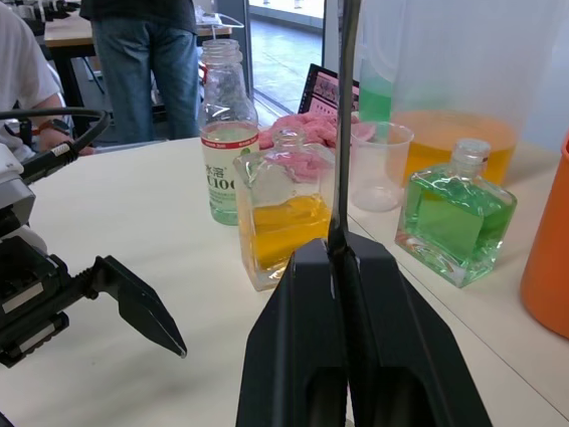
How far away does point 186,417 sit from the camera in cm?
26.8

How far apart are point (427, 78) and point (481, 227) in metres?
0.23

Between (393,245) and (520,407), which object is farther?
(393,245)

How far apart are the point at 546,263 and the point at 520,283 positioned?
82mm

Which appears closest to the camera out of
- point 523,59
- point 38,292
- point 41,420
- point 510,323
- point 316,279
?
point 316,279

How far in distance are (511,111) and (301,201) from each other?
309 mm

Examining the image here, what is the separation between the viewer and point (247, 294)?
37.3 centimetres

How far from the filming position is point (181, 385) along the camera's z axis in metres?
0.29

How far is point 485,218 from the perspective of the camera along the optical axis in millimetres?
341

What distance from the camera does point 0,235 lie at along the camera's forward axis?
0.19 metres

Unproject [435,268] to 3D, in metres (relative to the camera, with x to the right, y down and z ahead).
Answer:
(0.154, 0.056, 0.396)

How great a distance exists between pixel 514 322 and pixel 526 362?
0.04 metres

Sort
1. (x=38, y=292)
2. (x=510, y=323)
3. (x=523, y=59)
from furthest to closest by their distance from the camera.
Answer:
(x=523, y=59) > (x=510, y=323) > (x=38, y=292)

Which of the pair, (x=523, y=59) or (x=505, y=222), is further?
(x=523, y=59)

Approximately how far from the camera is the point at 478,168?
35.5cm

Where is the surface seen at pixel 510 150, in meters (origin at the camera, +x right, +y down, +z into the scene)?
(0.298, -0.084, 0.510)

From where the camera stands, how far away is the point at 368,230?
45.8 cm

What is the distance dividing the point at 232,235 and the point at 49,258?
0.839 ft

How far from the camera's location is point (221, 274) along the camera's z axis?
39.5 cm

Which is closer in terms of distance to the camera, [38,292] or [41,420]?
[38,292]

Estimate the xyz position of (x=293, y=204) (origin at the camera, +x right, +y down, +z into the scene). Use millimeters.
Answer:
(7, -8, 350)

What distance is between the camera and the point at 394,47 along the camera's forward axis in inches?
22.16

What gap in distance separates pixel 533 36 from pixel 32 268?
0.51m
